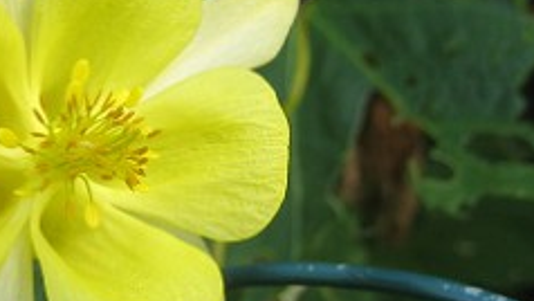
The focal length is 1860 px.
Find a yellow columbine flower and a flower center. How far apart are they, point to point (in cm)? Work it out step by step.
Yellow columbine flower: pixel (57, 151), depth: about 26.2 cm
Flower center: pixel (90, 140), depth: about 26.0 cm
Offset across the image: about 0.5 cm
Depth offset = 26.2 - 26.0 = 0.2 cm
Straight-line distance = sqrt(offset across the image^2 + depth offset^2) = sqrt(0.5^2 + 0.2^2) = 0.5 cm
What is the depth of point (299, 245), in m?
0.360
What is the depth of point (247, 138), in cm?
25.0
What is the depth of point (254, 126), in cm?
24.9
